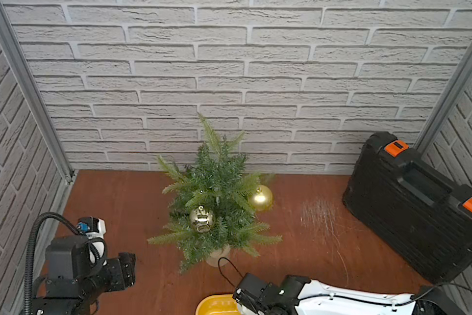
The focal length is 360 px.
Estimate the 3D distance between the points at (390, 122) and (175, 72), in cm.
68.2
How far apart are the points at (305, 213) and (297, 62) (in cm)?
45.0
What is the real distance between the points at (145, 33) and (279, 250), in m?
0.690
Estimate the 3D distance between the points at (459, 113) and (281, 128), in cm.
49.8
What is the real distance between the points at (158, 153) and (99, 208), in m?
0.267
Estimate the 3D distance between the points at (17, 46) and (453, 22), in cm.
109.7
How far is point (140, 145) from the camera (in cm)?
118.6
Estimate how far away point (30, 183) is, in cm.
103.8
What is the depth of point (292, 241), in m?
1.060
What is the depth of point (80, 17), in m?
0.873
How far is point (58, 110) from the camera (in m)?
1.083
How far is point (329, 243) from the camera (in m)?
1.052
